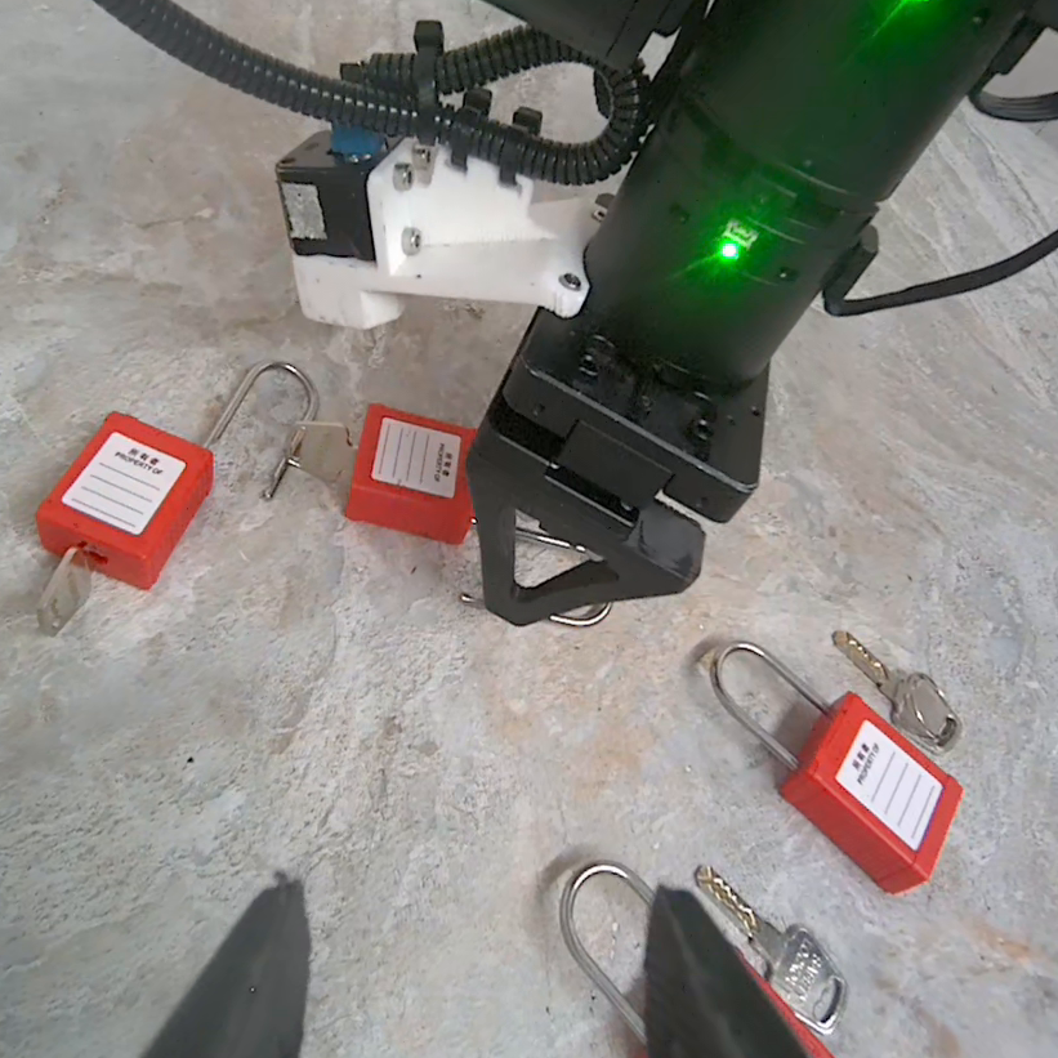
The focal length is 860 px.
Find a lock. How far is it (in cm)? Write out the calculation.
Position in the image: (865, 785)
Edges: (789, 801), (870, 707)
Apparent size = sqrt((870 - 789)^2 + (801 - 707)^2) = 124 px
Physical size: about 4.2 cm
Depth = focal length * physical size / apparent size = 860 * 4.2 / 124 = 29.1 cm
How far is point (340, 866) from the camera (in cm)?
25.2
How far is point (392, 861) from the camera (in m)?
0.256
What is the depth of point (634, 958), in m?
0.256
